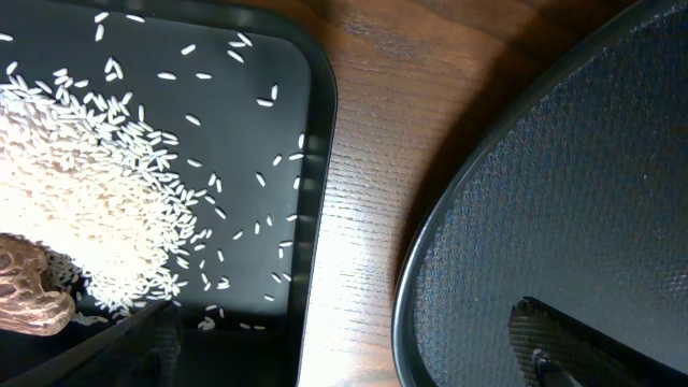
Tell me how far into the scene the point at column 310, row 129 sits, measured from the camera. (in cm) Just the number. 15.3
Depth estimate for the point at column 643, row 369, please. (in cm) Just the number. 6.1
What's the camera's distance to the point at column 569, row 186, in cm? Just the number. 17.4
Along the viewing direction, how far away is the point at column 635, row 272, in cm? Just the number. 20.3
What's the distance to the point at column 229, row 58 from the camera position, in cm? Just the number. 13.8
